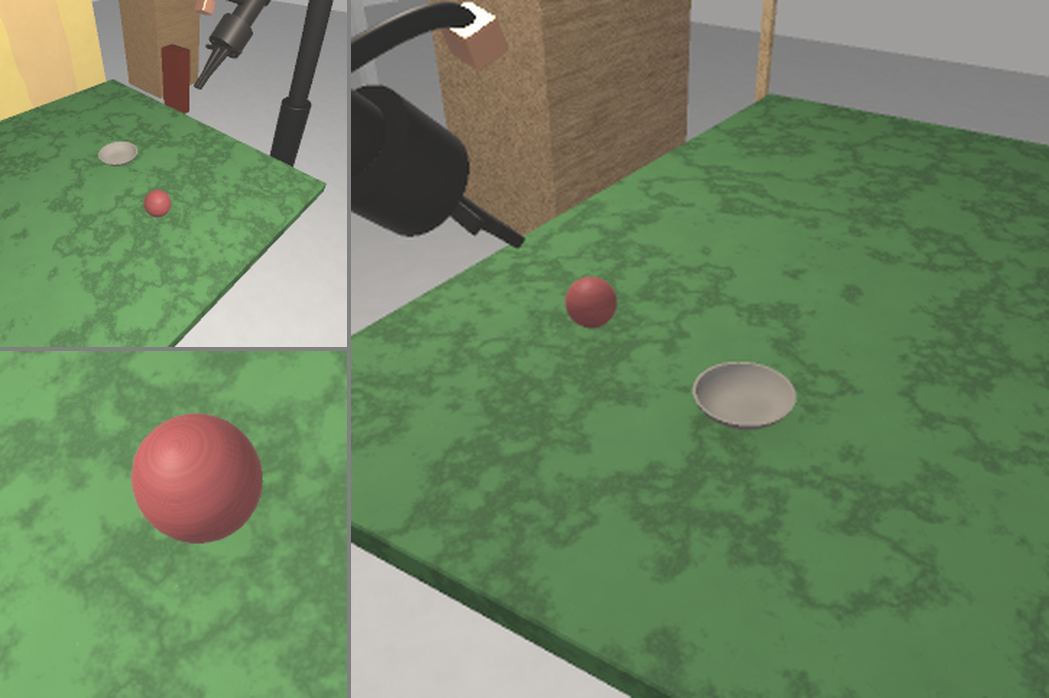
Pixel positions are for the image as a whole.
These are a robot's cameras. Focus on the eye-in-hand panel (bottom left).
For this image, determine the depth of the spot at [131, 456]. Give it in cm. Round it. 43
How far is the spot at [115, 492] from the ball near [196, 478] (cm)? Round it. 8
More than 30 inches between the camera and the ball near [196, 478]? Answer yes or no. no
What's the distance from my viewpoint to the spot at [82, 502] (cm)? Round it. 43
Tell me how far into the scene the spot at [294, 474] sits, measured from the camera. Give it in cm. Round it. 39
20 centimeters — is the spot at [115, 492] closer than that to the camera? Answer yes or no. no
